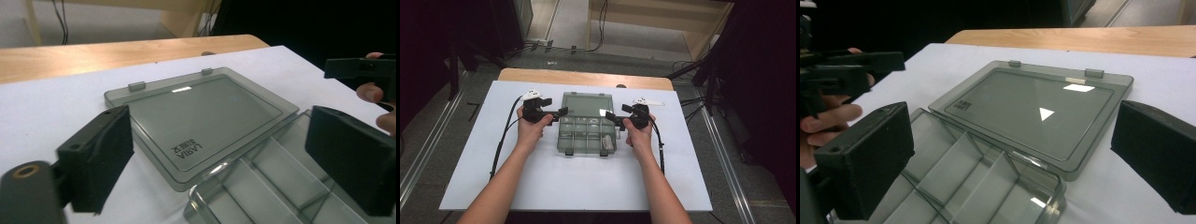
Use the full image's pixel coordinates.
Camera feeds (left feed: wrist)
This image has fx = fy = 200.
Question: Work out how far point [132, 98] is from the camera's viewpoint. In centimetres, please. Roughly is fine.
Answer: The depth is 23 cm.

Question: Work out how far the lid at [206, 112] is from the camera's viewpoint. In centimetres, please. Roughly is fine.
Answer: The depth is 25 cm.

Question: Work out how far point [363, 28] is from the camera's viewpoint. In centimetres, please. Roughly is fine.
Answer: The depth is 78 cm.

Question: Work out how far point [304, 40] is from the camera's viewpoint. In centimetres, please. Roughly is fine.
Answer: The depth is 97 cm.

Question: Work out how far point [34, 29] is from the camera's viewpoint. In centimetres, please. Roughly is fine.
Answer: The depth is 120 cm.

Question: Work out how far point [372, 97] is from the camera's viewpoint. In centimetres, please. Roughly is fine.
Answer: The depth is 23 cm.

